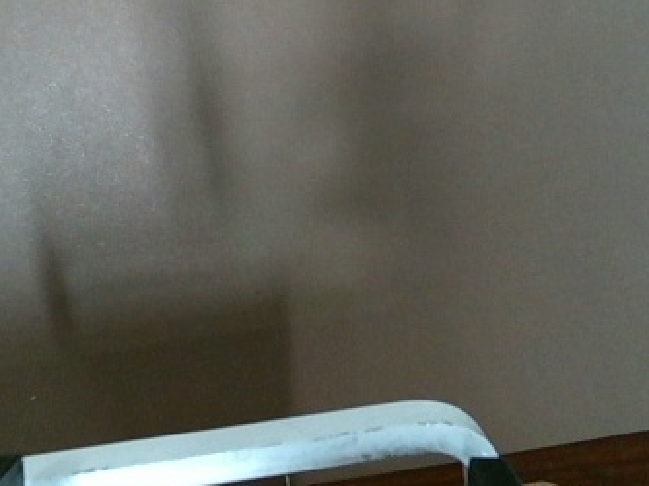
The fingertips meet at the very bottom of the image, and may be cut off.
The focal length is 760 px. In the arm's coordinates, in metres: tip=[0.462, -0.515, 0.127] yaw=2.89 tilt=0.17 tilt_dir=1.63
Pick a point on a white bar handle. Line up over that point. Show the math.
White bar handle: at (251, 451)
Going straight down, the gripper lands at: (248, 475)
Error right in the picture: about 0.002 m
Error up in the picture: about 0.006 m
Picture right, in the arm's axes = (cos(yaw), sin(yaw)) = (cos(2.89), sin(2.89)) = (-0.969, 0.249)
Picture up, in the arm's axes = (-sin(yaw), cos(yaw)) = (-0.249, -0.969)
Move = error right * picture right + error up * picture up = 0.002 * (-0.969, 0.249) + 0.006 * (-0.249, -0.969) = (-0.003, -0.005) m
Goal = tip + move = (0.462, -0.515) + (-0.003, -0.005) = (0.459, -0.520) m
Length of the move = sqrt((-0.003)^2 + (-0.005)^2) = 0.006 m
Already lined up (within 0.02 m)? 0.006 < 0.02, so yes
